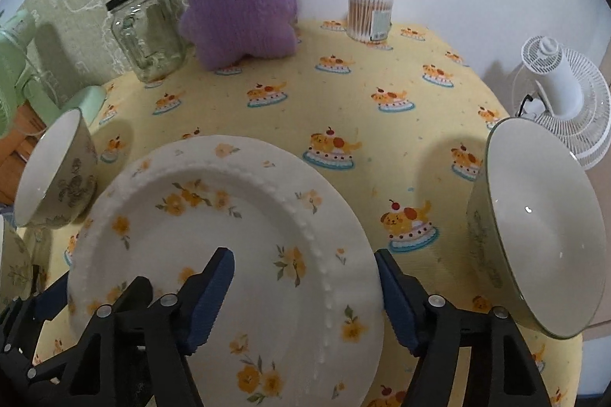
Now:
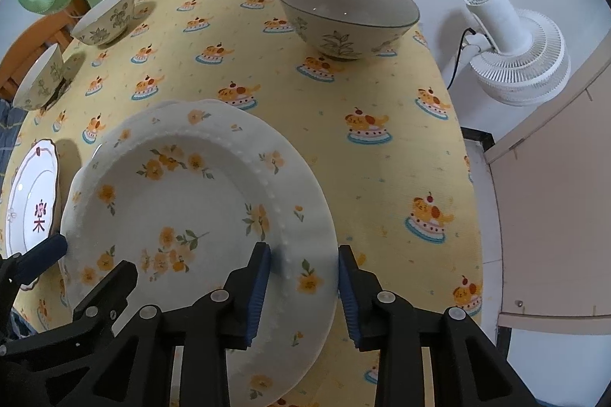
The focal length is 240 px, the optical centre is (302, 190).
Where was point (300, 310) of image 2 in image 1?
moved
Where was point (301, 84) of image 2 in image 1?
hidden
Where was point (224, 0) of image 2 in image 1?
[262, 139]
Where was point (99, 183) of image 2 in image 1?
moved
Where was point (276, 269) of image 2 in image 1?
moved
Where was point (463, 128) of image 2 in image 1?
hidden
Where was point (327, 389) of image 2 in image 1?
out of view
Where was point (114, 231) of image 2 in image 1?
moved
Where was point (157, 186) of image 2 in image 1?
moved
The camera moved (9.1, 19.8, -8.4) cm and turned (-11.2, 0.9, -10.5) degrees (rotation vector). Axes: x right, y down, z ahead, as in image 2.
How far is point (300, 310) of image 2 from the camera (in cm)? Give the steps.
Match in image 1: it moved, so can't triangulate
Depth: about 10.0 cm
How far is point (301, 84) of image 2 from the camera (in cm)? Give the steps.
Match in image 1: hidden, so can't triangulate
Depth: about 20.1 cm
